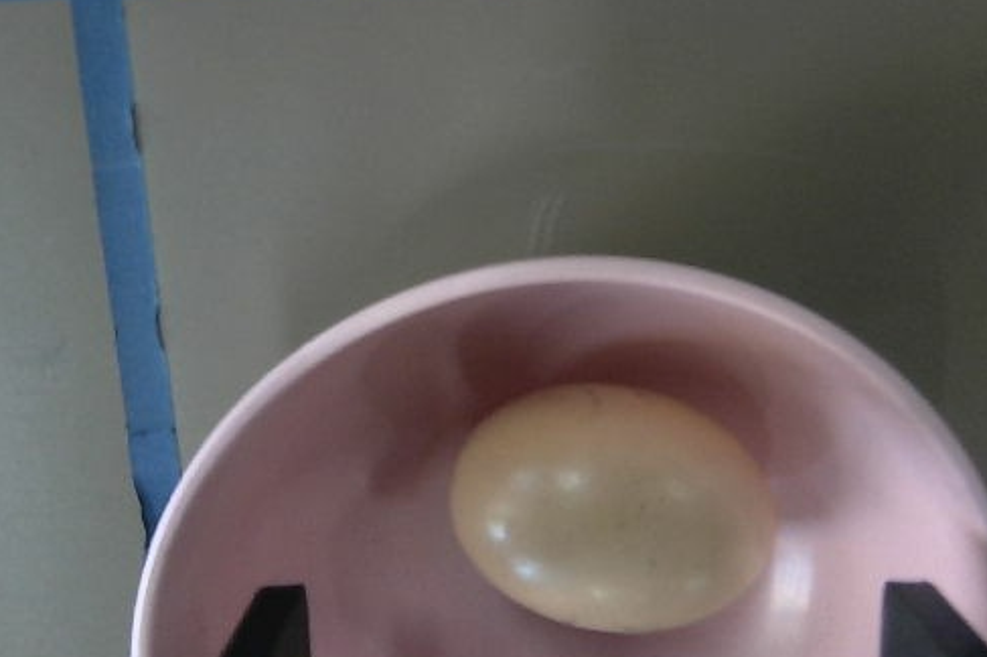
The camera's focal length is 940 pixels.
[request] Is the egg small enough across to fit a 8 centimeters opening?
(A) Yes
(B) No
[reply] (A)
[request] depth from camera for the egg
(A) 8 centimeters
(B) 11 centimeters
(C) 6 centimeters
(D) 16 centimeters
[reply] (D)
